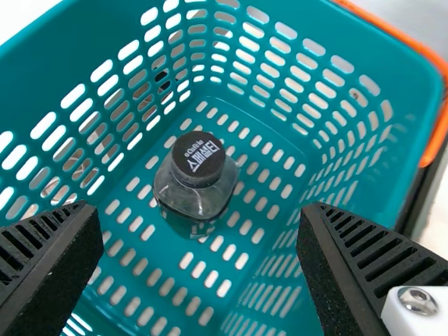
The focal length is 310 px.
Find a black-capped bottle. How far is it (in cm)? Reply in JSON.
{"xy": [197, 176], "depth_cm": 21.2}
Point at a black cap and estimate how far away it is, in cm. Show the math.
Location: (198, 154)
Edge pixels: (198, 131), (198, 187)
Apparent size = 187 - 131 = 56 px
Actual size ≈ 4.1 cm
Distance from the camera = focal length · actual size / apparent size = 310 · 4.1 / 56 = 22.7 cm
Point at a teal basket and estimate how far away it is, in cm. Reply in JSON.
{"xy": [321, 105], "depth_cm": 35.4}
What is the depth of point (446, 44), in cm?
52.9
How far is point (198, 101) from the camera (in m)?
0.433
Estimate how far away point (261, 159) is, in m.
0.411
